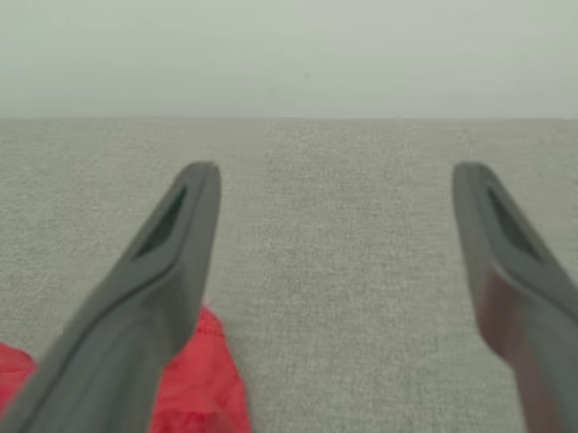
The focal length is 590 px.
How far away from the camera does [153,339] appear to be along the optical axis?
8.1 cm

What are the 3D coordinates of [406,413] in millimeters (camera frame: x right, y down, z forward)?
(49, 82, 253)

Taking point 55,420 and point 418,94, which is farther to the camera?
point 418,94

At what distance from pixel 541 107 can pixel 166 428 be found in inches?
21.21

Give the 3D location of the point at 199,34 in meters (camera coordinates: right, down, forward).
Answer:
(-0.096, -0.194, 0.615)

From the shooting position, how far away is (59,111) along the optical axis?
699 millimetres

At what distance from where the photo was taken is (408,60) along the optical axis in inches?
23.48

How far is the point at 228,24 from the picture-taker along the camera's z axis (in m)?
0.60

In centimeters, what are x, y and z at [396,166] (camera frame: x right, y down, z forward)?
(7.5, -3.5, 40.2)

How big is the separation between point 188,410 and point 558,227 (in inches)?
9.29

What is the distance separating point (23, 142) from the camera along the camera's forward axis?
0.48 metres

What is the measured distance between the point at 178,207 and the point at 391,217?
0.889ft

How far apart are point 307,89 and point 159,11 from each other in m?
0.18

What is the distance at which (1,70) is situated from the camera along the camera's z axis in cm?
67.8

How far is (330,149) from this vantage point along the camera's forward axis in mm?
432

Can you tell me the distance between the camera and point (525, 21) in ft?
1.81

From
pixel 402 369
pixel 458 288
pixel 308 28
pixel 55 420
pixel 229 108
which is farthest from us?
pixel 229 108

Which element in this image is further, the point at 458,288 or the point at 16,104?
the point at 16,104

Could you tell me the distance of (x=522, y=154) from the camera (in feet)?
1.33

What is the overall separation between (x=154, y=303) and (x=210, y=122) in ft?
1.38

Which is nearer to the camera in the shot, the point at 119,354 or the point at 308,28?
the point at 119,354

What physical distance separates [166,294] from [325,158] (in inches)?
13.59

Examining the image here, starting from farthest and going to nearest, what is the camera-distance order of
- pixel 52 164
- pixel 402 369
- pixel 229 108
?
1. pixel 229 108
2. pixel 52 164
3. pixel 402 369
